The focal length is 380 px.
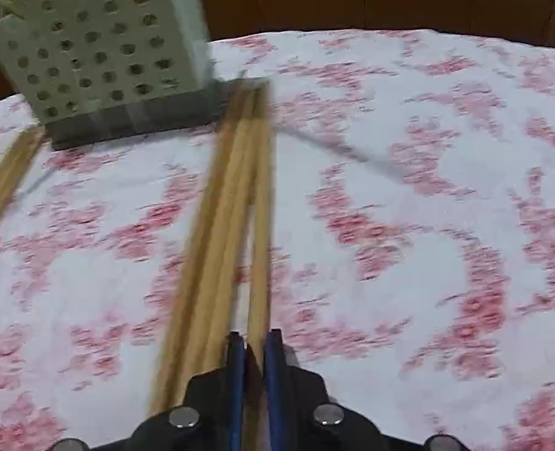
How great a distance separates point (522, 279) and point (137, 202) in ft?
0.625

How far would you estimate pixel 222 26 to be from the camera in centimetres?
125.0

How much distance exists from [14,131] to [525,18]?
1653 millimetres

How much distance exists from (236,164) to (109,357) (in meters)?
0.113

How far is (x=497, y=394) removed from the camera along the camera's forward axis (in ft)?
0.355

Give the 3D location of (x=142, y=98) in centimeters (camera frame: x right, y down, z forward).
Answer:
(-8.2, -8.0, 21.4)

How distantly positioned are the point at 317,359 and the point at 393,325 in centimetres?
3.1

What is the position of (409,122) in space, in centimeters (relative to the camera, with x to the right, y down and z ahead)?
(8.0, -6.3, 21.2)

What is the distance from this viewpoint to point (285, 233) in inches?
6.51

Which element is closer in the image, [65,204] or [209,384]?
[209,384]

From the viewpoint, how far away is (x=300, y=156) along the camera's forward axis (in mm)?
199

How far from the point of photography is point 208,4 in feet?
3.869

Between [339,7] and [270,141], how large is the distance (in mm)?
1252

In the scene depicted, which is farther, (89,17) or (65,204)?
(65,204)

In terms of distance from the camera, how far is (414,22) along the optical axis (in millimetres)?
1203

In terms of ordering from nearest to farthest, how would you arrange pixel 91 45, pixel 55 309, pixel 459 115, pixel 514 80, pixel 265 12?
pixel 55 309 < pixel 91 45 < pixel 459 115 < pixel 514 80 < pixel 265 12

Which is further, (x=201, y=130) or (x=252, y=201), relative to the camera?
(x=201, y=130)

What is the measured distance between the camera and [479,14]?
3.698 ft

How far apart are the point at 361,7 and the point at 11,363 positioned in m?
1.421

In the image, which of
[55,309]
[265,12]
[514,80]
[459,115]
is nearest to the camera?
[55,309]

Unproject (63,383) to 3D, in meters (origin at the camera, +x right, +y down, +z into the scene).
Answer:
(-0.087, 0.064, 0.126)

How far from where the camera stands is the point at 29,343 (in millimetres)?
139

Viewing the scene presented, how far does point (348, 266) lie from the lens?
0.151 m
